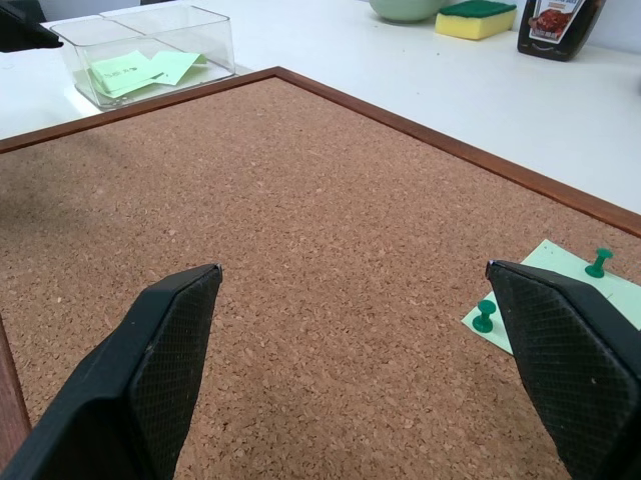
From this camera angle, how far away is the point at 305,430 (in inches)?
5.10

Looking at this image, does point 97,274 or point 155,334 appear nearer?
point 155,334

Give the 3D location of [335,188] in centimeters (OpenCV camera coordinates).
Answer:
(1.2, -3.2, 24.0)

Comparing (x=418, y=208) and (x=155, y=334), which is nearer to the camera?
(x=155, y=334)

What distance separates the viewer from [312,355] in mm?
152

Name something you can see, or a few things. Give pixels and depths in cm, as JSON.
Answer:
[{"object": "green note", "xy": [552, 259], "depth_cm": 19.4}]

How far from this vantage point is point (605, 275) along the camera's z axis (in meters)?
0.186

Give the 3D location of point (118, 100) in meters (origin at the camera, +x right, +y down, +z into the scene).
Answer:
(-0.176, -0.125, 0.349)

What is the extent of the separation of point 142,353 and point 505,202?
0.730ft

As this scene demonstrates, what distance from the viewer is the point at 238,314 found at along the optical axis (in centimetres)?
16.6

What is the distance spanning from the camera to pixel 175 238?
0.669ft

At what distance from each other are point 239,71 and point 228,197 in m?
0.248

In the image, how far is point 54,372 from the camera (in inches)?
5.76

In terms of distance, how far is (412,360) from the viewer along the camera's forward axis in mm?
150

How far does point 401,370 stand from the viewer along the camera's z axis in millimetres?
147

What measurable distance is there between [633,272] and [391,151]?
15.5 cm

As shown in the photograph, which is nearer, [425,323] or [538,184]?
[425,323]

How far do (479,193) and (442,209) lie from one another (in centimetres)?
3.2
